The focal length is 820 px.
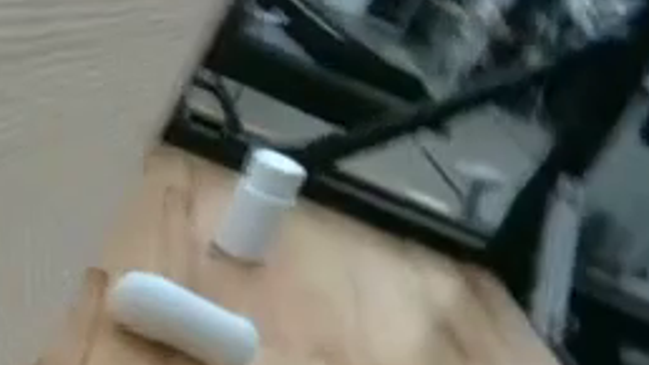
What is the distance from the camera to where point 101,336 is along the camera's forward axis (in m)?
0.412

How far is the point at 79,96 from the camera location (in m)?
0.227

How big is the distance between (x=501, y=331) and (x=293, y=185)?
26.1cm

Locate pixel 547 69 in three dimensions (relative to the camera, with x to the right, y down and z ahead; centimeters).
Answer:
(20.7, -10.6, 86.8)

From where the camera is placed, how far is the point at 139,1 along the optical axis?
0.235 m

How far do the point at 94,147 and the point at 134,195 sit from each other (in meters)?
0.370

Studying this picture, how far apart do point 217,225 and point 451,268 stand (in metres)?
0.285

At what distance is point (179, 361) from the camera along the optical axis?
426 millimetres

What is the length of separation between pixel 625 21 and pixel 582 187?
16.1cm

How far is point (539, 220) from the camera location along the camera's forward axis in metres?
0.898

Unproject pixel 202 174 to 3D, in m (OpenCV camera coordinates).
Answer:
(-0.115, -0.007, 0.758)

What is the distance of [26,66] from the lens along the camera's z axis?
0.182 metres

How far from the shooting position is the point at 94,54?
22.1 cm

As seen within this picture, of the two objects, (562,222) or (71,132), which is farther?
(562,222)

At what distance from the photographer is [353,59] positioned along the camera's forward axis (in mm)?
1136

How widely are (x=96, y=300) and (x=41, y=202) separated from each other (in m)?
0.214

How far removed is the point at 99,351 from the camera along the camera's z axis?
1.305ft

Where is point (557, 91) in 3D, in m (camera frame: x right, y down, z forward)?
(0.220, -0.085, 0.879)

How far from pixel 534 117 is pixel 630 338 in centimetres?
27.4
